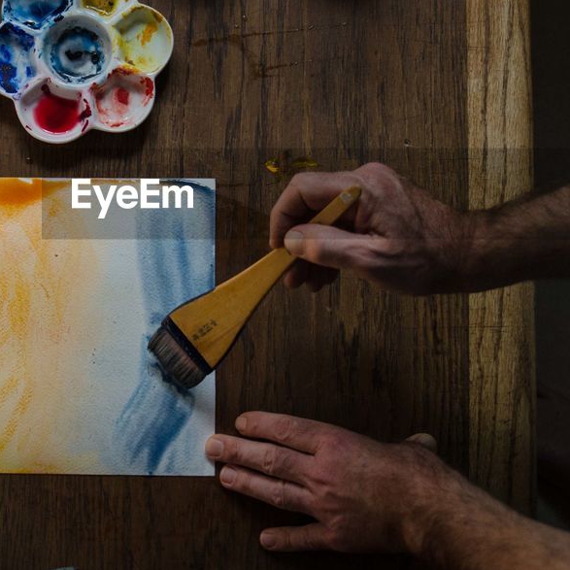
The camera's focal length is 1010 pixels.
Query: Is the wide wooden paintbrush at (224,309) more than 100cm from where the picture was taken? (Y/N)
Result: N
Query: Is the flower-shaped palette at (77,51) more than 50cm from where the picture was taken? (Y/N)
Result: Y
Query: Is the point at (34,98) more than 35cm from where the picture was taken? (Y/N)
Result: Y
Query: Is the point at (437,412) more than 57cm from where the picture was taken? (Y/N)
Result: Y
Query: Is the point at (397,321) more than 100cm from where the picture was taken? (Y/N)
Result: N
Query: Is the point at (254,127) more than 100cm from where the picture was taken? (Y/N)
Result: N
